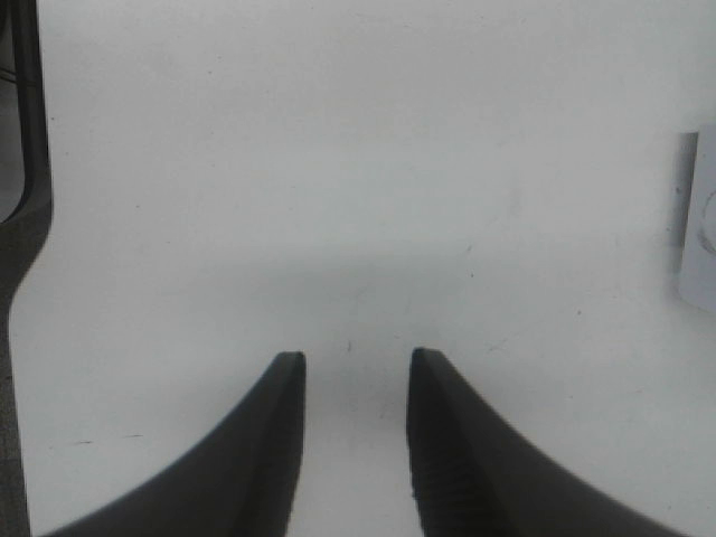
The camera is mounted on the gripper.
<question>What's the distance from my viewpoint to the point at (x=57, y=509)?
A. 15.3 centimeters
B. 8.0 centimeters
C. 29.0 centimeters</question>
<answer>C</answer>
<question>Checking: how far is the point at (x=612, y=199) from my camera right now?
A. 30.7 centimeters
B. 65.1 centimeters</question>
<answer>A</answer>
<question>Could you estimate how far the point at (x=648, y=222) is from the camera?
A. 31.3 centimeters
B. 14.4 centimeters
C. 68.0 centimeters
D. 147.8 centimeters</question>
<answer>A</answer>
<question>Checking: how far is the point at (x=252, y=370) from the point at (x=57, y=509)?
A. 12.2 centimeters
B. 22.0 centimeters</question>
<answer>A</answer>
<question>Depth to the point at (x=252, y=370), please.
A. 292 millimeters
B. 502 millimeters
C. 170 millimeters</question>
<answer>A</answer>
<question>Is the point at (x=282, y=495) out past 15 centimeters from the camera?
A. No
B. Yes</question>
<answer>A</answer>
